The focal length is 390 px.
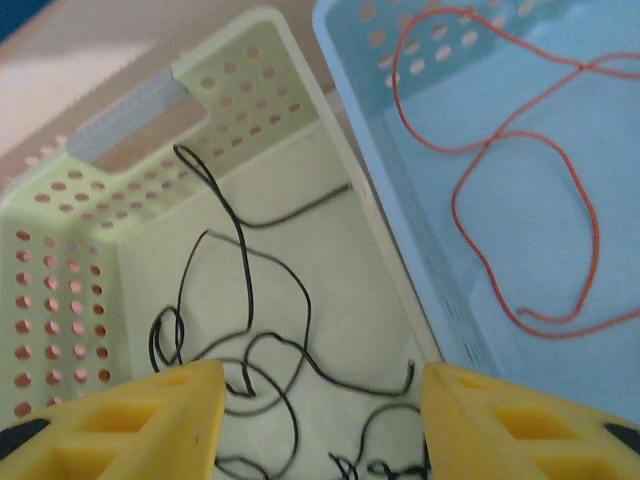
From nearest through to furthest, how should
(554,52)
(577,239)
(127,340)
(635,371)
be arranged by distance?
1. (635,371)
2. (577,239)
3. (554,52)
4. (127,340)

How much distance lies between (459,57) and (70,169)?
23.2cm

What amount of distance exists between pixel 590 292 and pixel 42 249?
306 millimetres

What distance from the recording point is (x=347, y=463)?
7.48 inches

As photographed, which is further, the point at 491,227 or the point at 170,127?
the point at 170,127

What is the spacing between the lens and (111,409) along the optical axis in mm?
71

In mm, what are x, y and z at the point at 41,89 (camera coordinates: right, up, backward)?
(-160, 87, -225)

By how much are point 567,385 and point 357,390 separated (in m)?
0.09

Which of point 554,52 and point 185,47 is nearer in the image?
point 554,52

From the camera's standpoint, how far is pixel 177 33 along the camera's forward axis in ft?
0.71

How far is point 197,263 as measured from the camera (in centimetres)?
26.2

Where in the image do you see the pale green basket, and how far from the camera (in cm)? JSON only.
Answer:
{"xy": [60, 260], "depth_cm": 25.7}

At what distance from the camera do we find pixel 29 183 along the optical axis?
23.4cm

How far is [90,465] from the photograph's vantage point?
6.0 centimetres

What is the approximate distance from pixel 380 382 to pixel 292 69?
0.17 m

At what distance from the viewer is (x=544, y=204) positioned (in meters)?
0.18

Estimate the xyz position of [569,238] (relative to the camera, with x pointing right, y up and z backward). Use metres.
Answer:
(0.114, 0.001, -0.176)

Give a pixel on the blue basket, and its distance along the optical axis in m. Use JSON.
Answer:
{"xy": [560, 331], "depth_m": 0.169}

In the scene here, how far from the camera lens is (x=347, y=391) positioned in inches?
7.89
